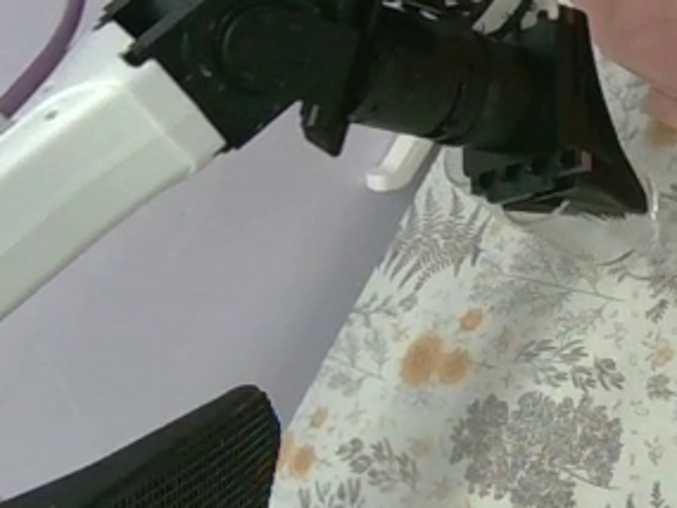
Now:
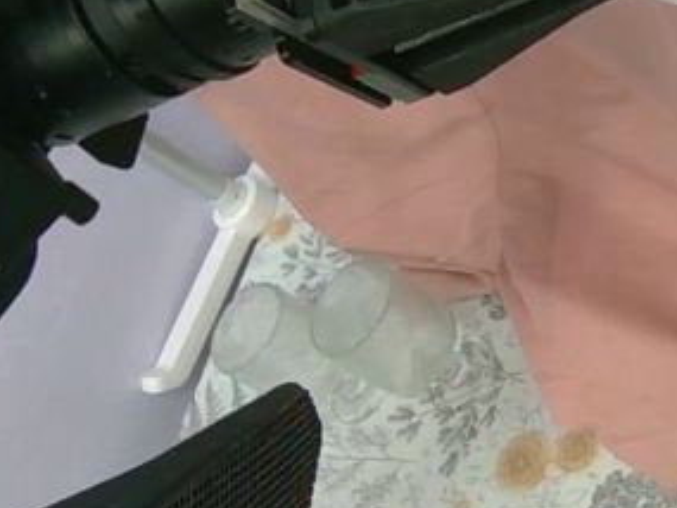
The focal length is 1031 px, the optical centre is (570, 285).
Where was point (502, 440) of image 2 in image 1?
out of view
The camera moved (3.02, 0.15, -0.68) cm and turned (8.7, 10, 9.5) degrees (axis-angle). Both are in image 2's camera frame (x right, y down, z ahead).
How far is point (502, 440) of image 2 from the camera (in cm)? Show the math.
In image 1: out of view, so can't triangulate
Depth ~ 66.7 cm
